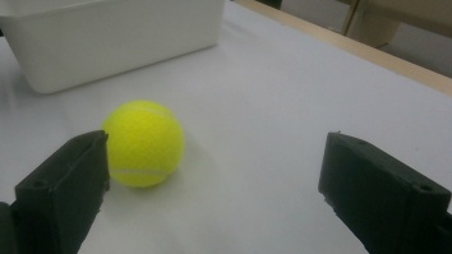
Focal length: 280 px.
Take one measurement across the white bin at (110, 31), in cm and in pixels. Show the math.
Real size ≈ 26.5 cm
Edge pixels: (4, 34), (220, 31)
Size in pixels = √((220 − 4)² + (34 − 31)²) = 216 px
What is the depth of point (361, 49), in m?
0.462
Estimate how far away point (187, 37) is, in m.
0.375
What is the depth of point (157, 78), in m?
0.349
